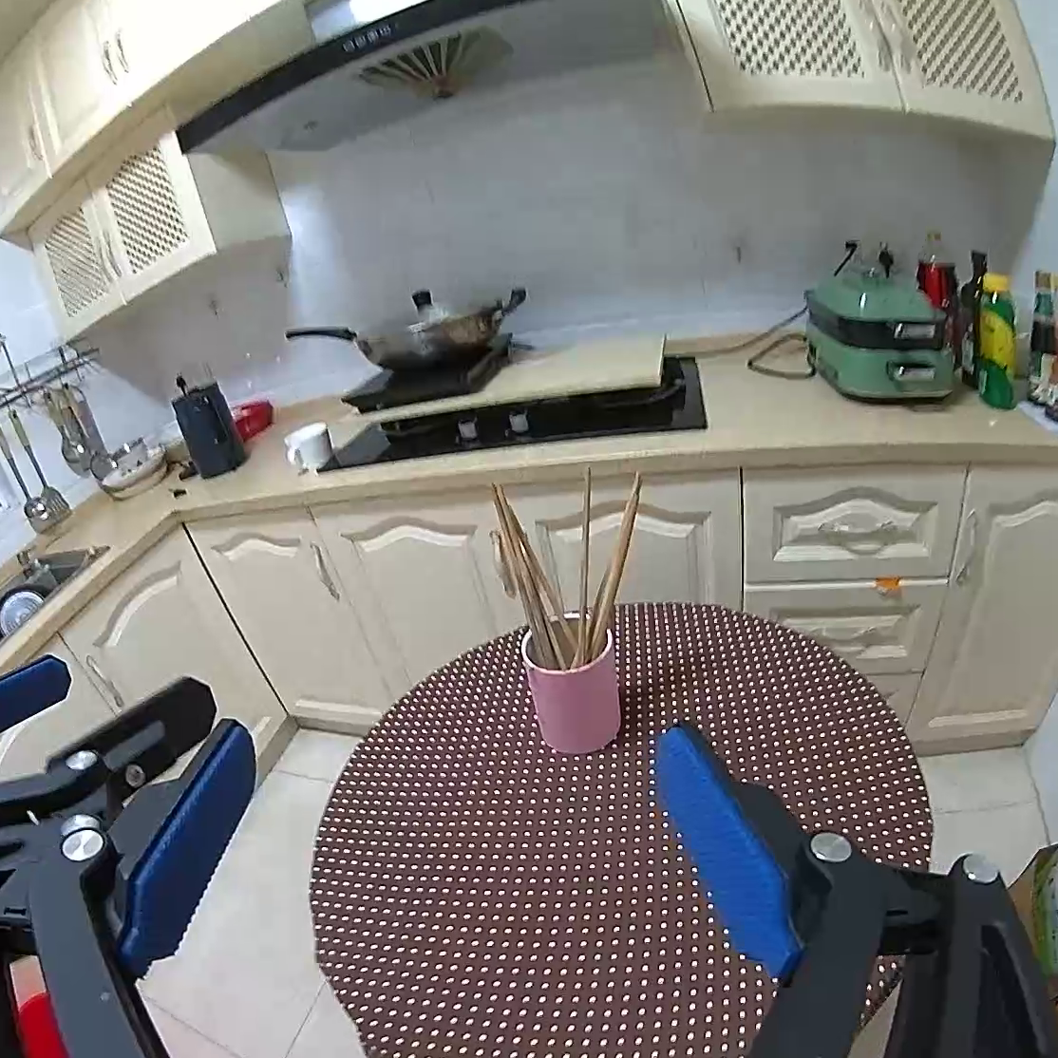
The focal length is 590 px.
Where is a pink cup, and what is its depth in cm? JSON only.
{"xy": [575, 700], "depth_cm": 48.3}
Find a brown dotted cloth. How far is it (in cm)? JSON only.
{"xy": [527, 953], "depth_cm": 36.5}
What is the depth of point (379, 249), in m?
1.31
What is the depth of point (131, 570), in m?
1.15
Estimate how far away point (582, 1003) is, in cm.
31.8
